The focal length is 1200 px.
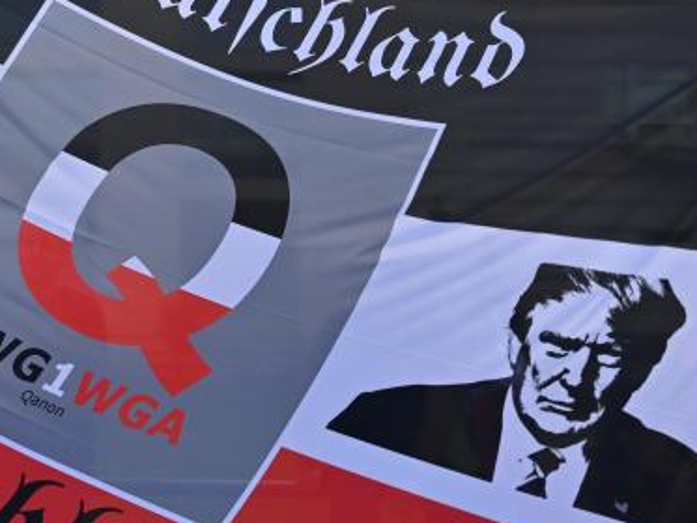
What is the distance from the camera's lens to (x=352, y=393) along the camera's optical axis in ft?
10.1

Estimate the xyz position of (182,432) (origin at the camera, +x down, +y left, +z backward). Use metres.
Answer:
(0.43, 0.42, -2.98)

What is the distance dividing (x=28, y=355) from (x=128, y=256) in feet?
1.24

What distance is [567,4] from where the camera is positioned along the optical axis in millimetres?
3441

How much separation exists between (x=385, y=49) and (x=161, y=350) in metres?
1.06

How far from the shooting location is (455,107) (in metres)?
3.34

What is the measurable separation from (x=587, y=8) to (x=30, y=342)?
1773 millimetres

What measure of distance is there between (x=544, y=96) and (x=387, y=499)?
118 centimetres

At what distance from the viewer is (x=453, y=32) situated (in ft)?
11.2

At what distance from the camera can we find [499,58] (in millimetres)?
3384

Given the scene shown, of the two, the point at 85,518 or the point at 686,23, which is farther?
the point at 686,23

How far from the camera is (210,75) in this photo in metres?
3.30

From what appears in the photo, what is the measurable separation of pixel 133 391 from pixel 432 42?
1280mm

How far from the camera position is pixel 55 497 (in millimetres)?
2864

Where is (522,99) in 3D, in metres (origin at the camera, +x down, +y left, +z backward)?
(-0.44, -0.46, -3.35)

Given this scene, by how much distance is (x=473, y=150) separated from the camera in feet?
10.8

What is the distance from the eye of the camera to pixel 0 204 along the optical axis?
3.13 metres

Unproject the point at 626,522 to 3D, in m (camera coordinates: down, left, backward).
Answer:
(0.62, -0.65, -2.94)

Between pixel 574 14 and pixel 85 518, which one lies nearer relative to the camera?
pixel 85 518

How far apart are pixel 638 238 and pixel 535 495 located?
0.73 meters
